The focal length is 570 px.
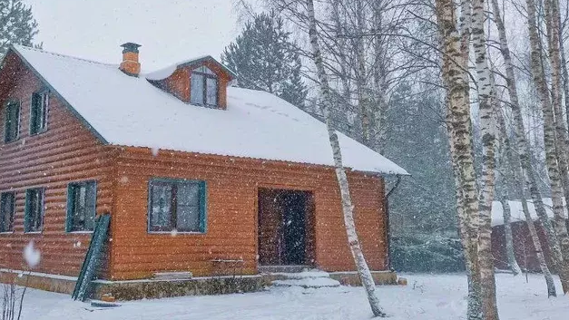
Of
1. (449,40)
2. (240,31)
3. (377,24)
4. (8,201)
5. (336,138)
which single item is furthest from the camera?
(240,31)

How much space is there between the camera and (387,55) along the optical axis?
74.1 ft

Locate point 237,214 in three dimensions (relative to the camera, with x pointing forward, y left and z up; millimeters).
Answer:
(14431, 1213, -1383)

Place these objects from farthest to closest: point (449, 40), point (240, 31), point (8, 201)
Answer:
point (240, 31)
point (8, 201)
point (449, 40)

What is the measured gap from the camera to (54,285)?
1322 cm

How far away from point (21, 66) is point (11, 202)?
408 cm

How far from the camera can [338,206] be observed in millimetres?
16831

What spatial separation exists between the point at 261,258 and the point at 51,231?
6.11m

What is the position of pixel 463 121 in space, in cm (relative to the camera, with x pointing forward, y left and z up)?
(755, -226, 50)

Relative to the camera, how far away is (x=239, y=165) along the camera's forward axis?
572 inches

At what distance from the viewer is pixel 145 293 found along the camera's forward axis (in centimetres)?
1226

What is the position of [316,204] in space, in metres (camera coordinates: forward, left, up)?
(16.32, -0.87, -1.25)

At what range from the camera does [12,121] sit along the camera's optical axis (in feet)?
54.2

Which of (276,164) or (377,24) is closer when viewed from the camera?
(276,164)

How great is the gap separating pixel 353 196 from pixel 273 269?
3552 millimetres

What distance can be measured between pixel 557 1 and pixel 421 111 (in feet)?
59.1

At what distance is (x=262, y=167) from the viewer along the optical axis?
49.5 ft

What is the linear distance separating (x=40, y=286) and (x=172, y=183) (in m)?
4.37

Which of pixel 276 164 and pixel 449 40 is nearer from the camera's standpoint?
pixel 449 40

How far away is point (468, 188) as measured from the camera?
304 inches

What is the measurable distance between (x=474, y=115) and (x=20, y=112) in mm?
29067

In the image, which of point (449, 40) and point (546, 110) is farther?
point (546, 110)

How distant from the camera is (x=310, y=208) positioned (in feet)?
53.9
